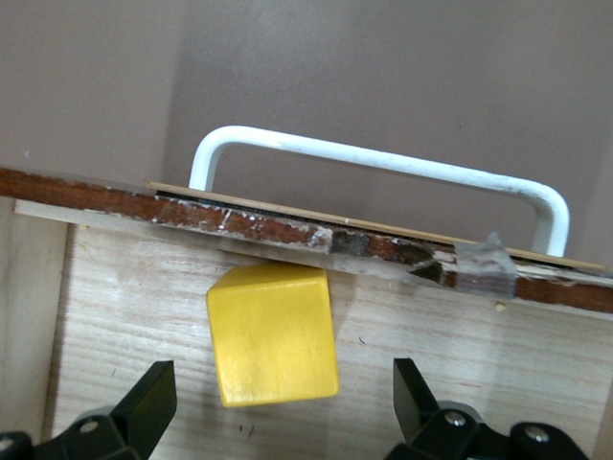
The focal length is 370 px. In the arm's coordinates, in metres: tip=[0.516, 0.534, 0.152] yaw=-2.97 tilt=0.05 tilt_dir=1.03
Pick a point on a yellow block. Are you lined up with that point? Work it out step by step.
Yellow block: at (269, 310)
Spot straight below the gripper: (284, 366)
Error right in the picture ≈ -0.004 m
Error up in the picture ≈ 0.031 m
Picture right, in the arm's axes = (cos(yaw), sin(yaw)) = (cos(-2.97), sin(-2.97)) = (-0.985, -0.171)
Picture up, in the arm's axes = (-sin(yaw), cos(yaw)) = (0.171, -0.985)
Move = error right × picture right + error up × picture up = -0.004 × (-0.985, -0.171) + 0.031 × (0.171, -0.985) = (0.009, -0.030) m
Target = tip + move = (0.516, 0.534) + (0.009, -0.030) = (0.525, 0.504) m
Length of the move = √(0.009² + (-0.030)²) = 0.031 m
Lined up (within 0.02 m)? 0.031 ≥ 0.02, so no
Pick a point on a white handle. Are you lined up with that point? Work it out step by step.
White handle: at (548, 201)
Spot straight below the gripper: (284, 366)
Error right in the picture ≈ 0.115 m
Error up in the picture ≈ 0.071 m
Picture right, in the arm's axes = (cos(yaw), sin(yaw)) = (cos(-2.97), sin(-2.97)) = (-0.985, -0.171)
Picture up, in the arm's axes = (-sin(yaw), cos(yaw)) = (0.171, -0.985)
Move = error right × picture right + error up × picture up = 0.115 × (-0.985, -0.171) + 0.071 × (0.171, -0.985) = (-0.101, -0.090) m
Target = tip + move = (0.516, 0.534) + (-0.101, -0.090) = (0.415, 0.444) m
Length of the move = √((-0.101)² + (-0.090)²) = 0.135 m
Lined up (within 0.02 m)? 0.135 ≥ 0.02, so no
